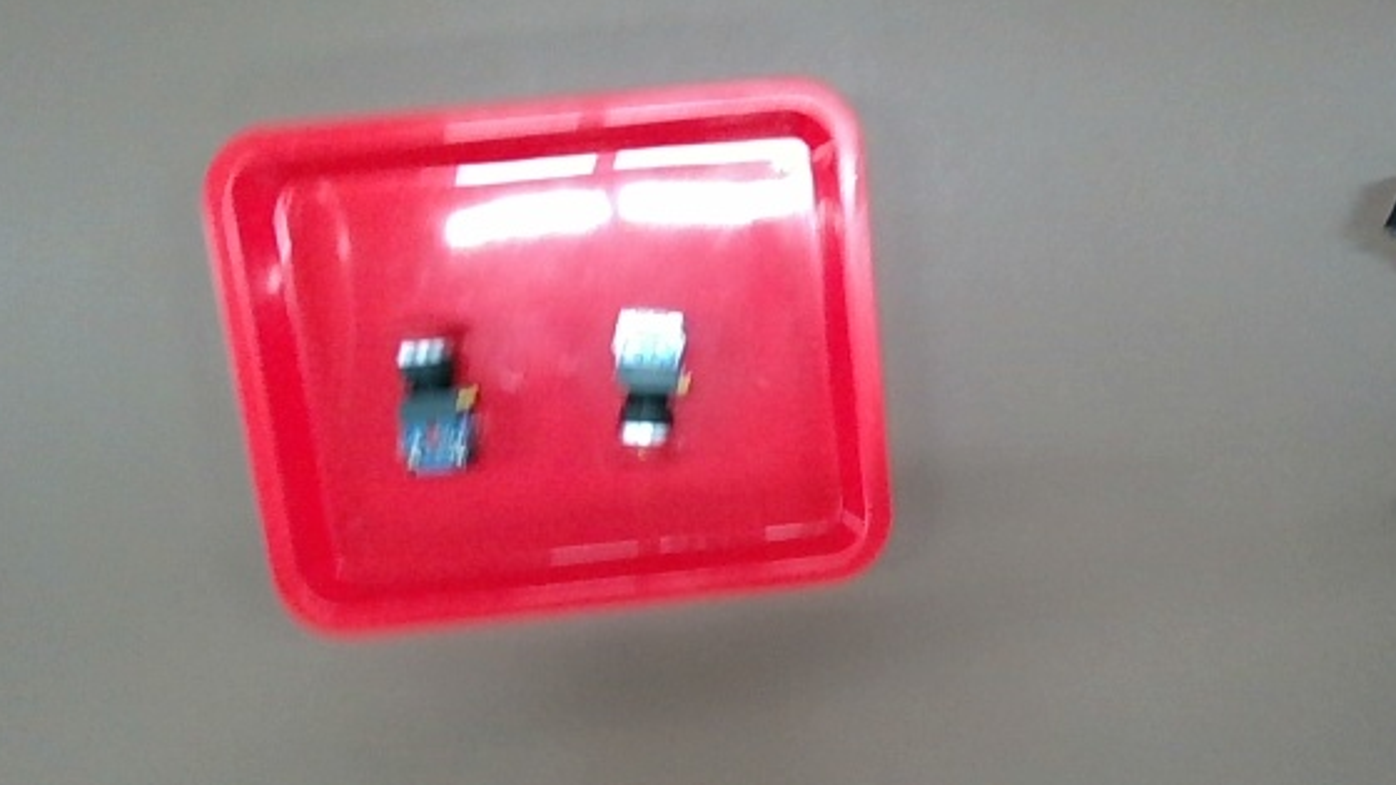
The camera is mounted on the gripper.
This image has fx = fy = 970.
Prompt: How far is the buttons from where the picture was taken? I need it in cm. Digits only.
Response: 49.6

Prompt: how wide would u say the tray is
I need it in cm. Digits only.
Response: 33.4

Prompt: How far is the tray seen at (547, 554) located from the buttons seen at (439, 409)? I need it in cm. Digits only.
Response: 10.3

